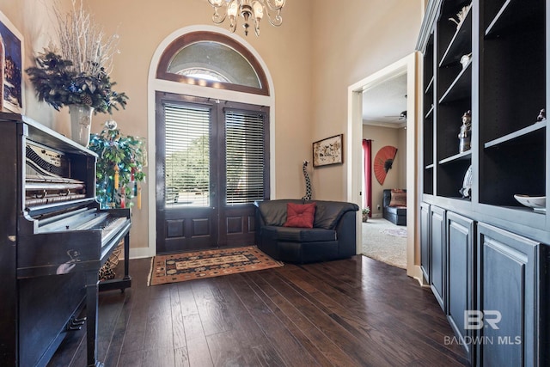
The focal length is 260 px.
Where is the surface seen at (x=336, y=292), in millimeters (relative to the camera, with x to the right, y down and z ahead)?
(604, 1073, 2545)

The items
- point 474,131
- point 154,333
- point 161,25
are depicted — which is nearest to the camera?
point 474,131

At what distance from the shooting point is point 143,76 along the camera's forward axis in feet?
12.8

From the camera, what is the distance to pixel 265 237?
153 inches

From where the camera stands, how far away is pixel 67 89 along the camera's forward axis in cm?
211

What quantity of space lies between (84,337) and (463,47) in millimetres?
3501

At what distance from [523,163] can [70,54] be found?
3342 mm

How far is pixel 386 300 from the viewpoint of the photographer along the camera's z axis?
7.80 ft

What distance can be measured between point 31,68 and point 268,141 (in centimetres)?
330

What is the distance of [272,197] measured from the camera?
4.80 meters

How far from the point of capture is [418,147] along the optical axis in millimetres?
2863

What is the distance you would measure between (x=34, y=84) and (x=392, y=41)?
12.1 feet

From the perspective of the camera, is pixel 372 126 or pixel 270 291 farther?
pixel 372 126

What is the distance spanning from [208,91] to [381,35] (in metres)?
2.71

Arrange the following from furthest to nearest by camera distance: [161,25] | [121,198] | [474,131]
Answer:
[161,25] > [121,198] > [474,131]

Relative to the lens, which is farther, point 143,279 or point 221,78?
point 221,78

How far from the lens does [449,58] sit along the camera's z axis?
2.09 metres

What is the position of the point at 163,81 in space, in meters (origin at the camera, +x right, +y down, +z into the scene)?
(-1.73, -1.59, 4.02)

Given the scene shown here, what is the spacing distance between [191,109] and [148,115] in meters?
0.66

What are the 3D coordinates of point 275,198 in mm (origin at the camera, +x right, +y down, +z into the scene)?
(8, 272, 4828)

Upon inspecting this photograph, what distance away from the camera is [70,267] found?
128cm

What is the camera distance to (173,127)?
413 centimetres

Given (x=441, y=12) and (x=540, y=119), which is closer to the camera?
(x=540, y=119)
